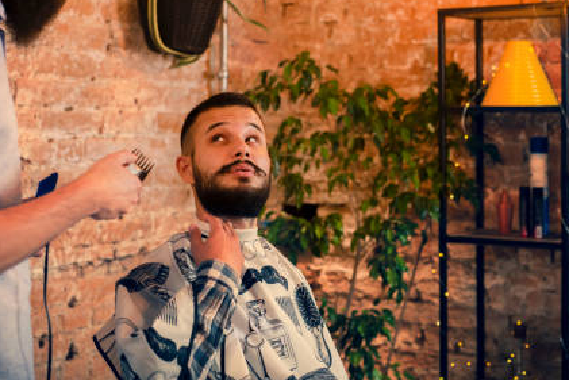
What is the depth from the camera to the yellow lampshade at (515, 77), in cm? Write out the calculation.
Edge pixels: (481, 102), (558, 102)
Real size across the line of sight ≈ 30.8 cm
Size in pixels = 558 - 481 = 77 px
Focal length ≈ 800 px
Depth = focal length · real size / size in pixels = 800 · 30.8 / 77 = 320.0 cm
